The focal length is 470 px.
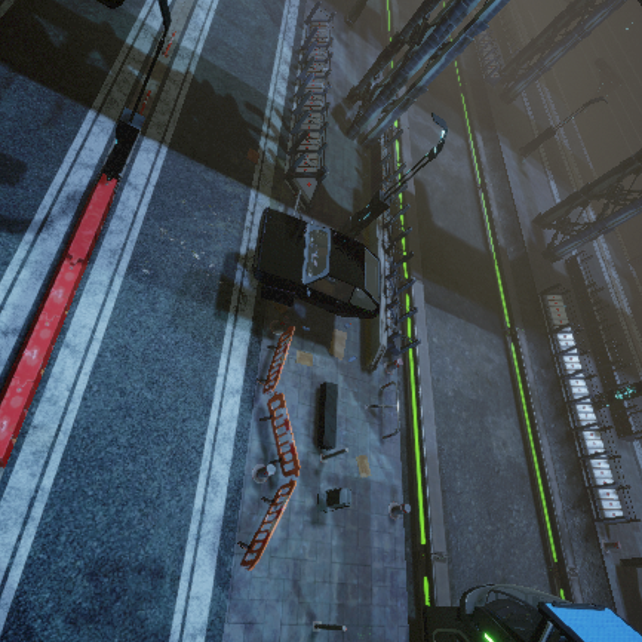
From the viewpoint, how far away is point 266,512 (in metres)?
11.5

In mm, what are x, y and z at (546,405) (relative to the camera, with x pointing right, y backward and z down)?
(10248, -21400, 3777)

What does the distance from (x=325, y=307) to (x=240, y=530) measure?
232 inches

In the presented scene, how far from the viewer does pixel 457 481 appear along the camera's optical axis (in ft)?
55.6

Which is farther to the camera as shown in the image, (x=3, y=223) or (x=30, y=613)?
(x=3, y=223)

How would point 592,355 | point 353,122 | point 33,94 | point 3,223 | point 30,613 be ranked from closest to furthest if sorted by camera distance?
1. point 30,613
2. point 3,223
3. point 33,94
4. point 353,122
5. point 592,355

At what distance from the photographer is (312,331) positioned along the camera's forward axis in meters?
14.6

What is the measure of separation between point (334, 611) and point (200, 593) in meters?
3.32

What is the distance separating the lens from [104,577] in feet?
30.4

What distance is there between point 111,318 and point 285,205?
286 inches

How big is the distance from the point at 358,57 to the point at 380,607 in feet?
78.7

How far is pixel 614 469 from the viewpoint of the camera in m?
21.2

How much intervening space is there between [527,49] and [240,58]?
25456mm

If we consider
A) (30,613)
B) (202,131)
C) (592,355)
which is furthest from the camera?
(592,355)

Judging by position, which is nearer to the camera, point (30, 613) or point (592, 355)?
point (30, 613)

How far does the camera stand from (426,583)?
46.6ft

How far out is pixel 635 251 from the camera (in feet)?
116

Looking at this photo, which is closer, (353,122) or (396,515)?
(396,515)

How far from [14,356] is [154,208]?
5305 millimetres

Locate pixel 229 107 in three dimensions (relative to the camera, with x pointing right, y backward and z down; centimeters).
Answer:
(-326, -1664, -765)

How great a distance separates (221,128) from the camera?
16.0 meters

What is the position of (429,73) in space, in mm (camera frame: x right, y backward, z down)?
(4123, -17362, -9432)

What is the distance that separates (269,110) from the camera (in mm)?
17868
